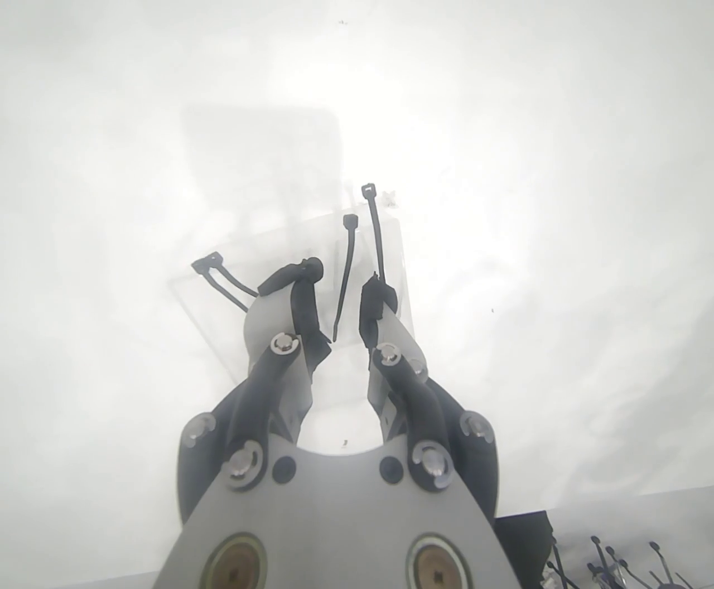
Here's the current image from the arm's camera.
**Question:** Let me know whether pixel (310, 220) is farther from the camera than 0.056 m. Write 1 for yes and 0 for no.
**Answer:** 1

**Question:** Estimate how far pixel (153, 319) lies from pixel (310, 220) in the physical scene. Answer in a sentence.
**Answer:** As the crow flies, pixel (310, 220) to pixel (153, 319) is 0.115 m.

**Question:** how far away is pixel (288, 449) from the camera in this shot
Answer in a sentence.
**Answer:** Relative to the camera, pixel (288, 449) sits at a depth of 0.064 m.

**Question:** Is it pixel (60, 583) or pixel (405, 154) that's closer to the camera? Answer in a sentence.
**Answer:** Checking pixel (60, 583) against pixel (405, 154), the one with less depth is pixel (405, 154).

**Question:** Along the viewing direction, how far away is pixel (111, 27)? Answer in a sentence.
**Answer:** Pixel (111, 27) appears at a camera distance of 0.095 m.

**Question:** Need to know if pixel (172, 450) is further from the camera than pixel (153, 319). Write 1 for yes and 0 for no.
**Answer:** 1

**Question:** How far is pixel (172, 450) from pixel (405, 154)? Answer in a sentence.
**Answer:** distance from pixel (172, 450) to pixel (405, 154) is roughly 0.280 m

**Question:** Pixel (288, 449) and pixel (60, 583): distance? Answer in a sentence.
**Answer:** The direct distance between pixel (288, 449) and pixel (60, 583) works out to 0.501 m.

